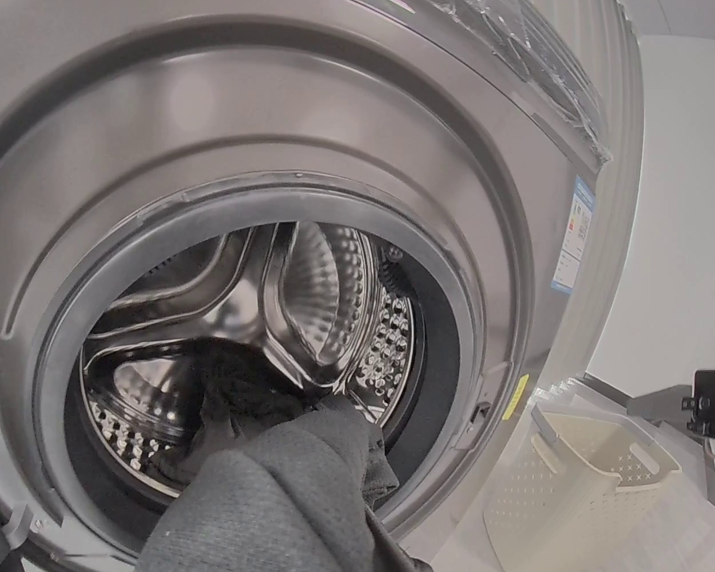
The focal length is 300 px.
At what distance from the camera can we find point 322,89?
12.5 centimetres

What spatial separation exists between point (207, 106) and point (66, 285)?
3.63 inches

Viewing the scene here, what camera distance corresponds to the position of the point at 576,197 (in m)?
0.25

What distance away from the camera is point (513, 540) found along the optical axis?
46.6cm

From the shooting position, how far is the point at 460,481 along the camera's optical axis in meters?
0.29

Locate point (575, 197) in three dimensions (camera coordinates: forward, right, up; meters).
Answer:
(0.251, 0.206, 0.091)

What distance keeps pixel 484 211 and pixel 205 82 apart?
6.74 inches

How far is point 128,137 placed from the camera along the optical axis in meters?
0.09

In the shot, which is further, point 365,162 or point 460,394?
point 460,394

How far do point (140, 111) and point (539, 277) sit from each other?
0.953ft

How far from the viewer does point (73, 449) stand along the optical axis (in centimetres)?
10.5

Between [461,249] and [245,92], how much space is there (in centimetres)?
15.1

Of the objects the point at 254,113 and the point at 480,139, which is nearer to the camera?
the point at 254,113

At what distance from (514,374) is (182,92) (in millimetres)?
327

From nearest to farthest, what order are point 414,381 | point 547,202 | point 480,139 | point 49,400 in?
point 49,400, point 480,139, point 547,202, point 414,381

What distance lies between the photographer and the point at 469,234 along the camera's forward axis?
19.3cm

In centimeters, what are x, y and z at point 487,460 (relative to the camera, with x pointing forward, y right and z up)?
(30.4, 16.2, -20.0)

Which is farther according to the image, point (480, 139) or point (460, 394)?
point (460, 394)

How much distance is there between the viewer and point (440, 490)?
273 mm

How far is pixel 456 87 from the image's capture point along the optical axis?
0.15m

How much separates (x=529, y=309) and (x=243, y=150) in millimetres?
254

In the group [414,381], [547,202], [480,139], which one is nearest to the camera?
[480,139]

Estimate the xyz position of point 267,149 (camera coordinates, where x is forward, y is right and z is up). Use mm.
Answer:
(122, -37, 60)
